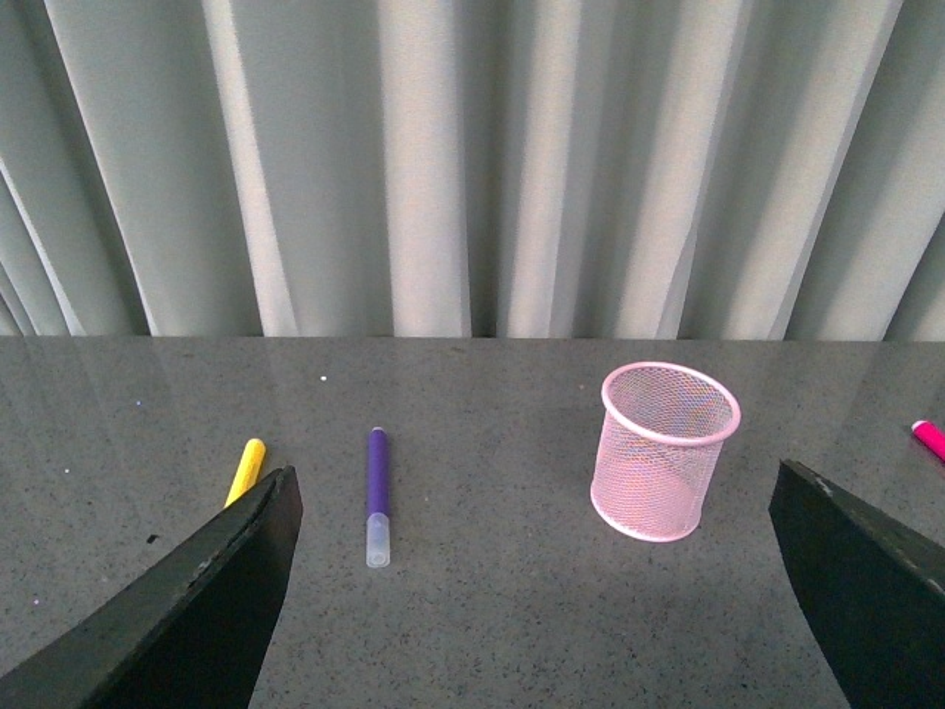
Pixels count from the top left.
Which side of the yellow marker @ (245, 468) is its far side from the gripper, right or left, as the camera sees it? Left
To tow the purple pen @ (375, 492) farther from the pink cup @ (662, 451), which way should the robot drag it, left or right? Left
Taking error as where the robot ended minus where it should be, in image x increasing rightward: if it should be at the purple pen @ (375, 492) but ended at the pink cup @ (662, 451), is the error negative or positive? Positive
If a grasp were aimed at the exact centre of this view, on which side of the yellow marker @ (245, 468) would the gripper close, left or right? Right
